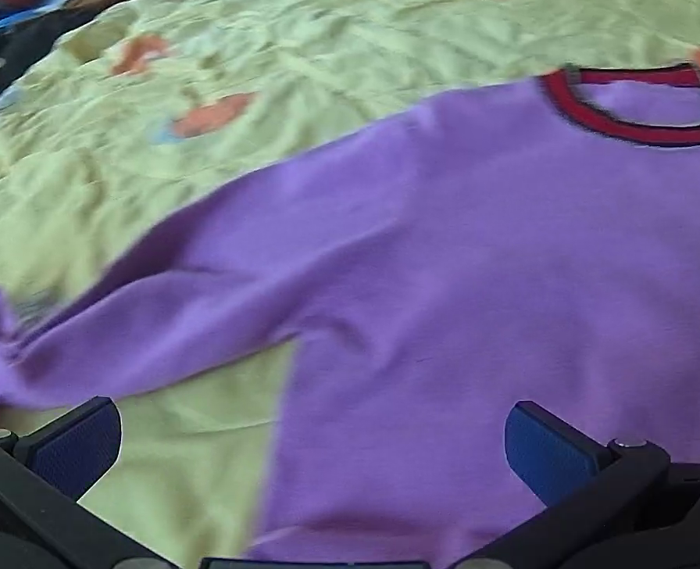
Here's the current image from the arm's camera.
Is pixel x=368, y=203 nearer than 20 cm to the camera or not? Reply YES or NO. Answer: NO
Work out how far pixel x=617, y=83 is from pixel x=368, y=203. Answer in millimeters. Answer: I get 231 mm.
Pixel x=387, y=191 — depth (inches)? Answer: 14.3 in.
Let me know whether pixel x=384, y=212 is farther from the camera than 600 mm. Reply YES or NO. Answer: NO
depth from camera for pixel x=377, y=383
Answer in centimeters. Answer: Roughly 27.3 cm from the viewpoint.
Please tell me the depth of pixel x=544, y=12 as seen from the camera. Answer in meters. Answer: Depth: 0.526 m.
